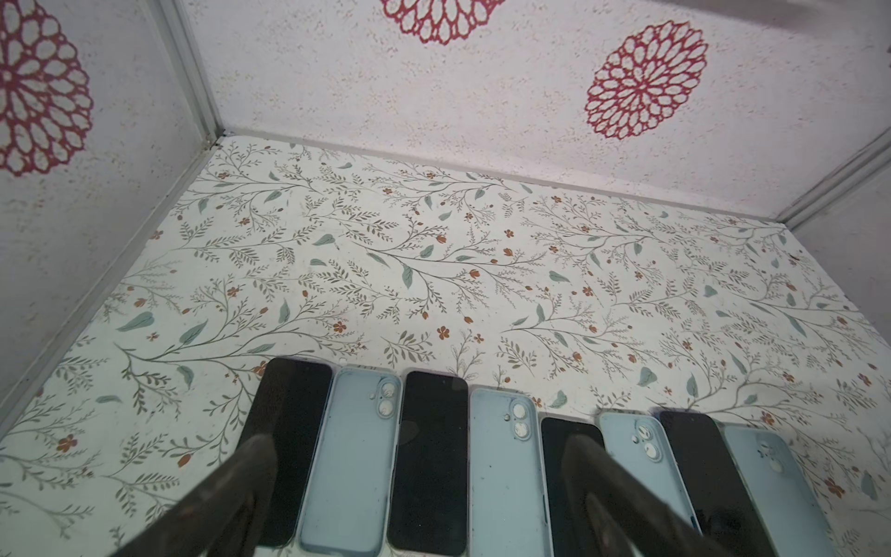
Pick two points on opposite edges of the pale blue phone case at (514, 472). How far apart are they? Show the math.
True span: about 7.4 cm
Edges: (470, 472), (541, 472)
Span in pixels = 541 - 470 = 71 px
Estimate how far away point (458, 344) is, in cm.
38.4
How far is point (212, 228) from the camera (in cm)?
43.3
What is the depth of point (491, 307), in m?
0.423
